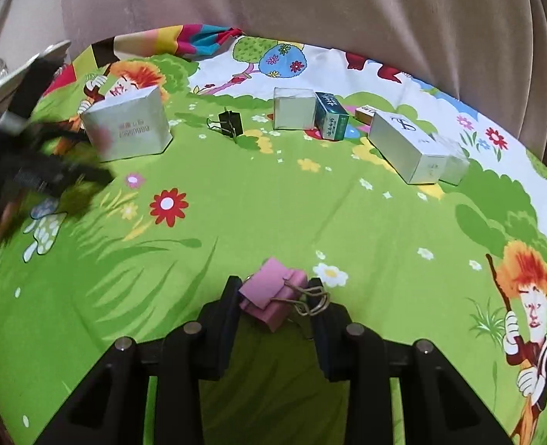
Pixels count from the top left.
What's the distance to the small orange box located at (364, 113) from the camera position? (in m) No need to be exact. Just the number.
0.26
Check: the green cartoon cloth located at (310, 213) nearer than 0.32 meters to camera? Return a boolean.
True
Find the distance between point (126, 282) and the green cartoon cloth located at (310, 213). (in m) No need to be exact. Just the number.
0.13
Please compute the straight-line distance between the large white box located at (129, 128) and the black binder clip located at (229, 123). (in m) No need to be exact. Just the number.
0.10
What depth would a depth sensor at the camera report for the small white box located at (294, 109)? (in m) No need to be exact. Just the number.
0.23
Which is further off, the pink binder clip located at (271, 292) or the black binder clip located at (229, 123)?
black binder clip
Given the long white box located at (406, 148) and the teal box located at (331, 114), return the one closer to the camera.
long white box
